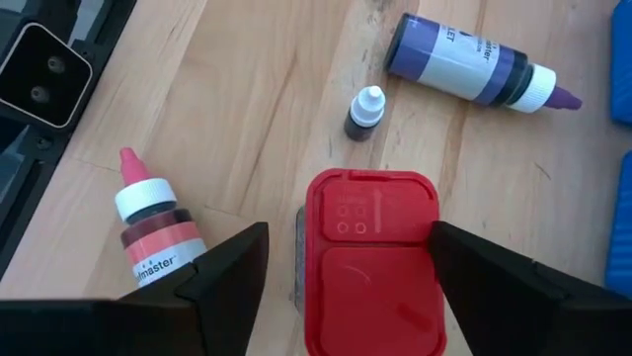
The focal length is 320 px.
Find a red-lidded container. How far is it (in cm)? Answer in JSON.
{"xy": [373, 296], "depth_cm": 10.0}
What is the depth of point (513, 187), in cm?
19.7
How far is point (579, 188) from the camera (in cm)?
19.9
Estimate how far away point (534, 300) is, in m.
0.061
